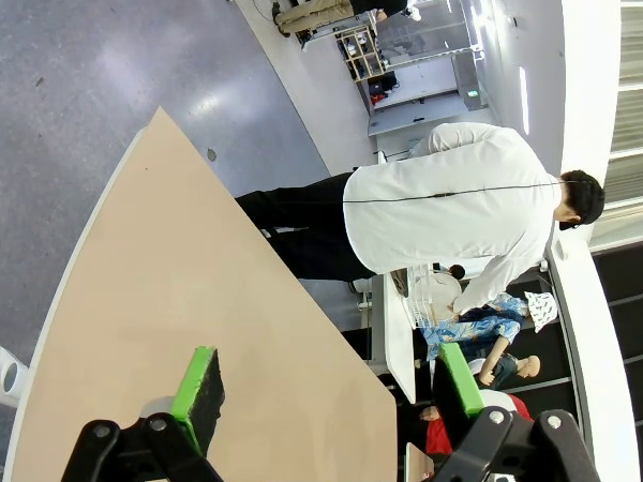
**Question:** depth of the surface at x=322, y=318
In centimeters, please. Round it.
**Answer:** 74 centimeters

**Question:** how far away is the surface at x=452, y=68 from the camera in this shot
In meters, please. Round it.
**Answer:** 5.58 meters

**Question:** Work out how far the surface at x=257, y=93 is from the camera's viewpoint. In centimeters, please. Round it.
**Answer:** 264 centimeters

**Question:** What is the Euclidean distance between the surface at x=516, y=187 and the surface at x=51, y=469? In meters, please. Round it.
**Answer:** 1.18 meters

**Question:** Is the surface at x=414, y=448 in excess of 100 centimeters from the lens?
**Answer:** yes

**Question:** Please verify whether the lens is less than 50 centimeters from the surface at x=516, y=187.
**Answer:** no

